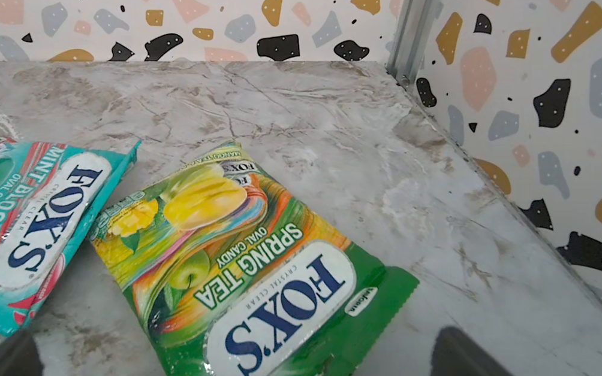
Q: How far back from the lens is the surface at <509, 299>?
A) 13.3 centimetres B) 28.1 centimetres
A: B) 28.1 centimetres
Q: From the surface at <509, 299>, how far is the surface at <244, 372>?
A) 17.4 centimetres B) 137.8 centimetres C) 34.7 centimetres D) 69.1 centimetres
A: A) 17.4 centimetres
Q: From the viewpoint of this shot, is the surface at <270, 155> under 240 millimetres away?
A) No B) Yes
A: A) No
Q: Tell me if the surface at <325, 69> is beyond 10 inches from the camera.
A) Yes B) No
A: A) Yes
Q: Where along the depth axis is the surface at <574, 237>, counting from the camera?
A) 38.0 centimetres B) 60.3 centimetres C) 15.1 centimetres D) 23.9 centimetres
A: A) 38.0 centimetres
